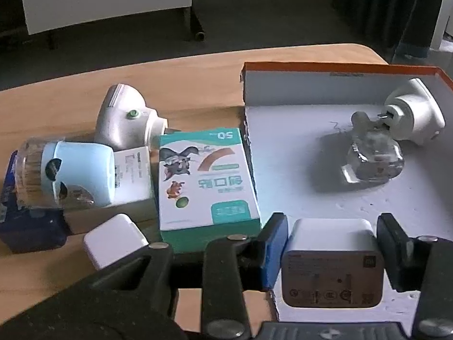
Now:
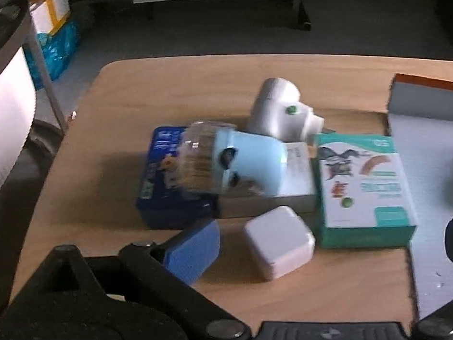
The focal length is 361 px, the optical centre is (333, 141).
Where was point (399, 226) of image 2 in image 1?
[239, 221]
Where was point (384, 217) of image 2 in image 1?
[222, 213]
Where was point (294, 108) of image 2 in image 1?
[135, 112]
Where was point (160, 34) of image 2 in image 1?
[59, 63]
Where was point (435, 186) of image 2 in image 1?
[298, 174]
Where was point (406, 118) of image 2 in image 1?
[266, 108]
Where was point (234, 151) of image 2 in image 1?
[58, 162]
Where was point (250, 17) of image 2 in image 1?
[144, 34]
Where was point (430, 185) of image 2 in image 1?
[288, 173]
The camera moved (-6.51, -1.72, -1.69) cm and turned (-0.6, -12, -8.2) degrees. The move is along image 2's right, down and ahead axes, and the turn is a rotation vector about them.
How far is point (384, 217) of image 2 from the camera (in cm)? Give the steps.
Match in image 1: (222, 213)
Lens distortion: too large to triangulate
Depth ≈ 24.7 cm
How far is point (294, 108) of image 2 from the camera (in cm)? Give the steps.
Match in image 1: (135, 112)
Lens distortion: too large to triangulate
Depth ≈ 30.3 cm
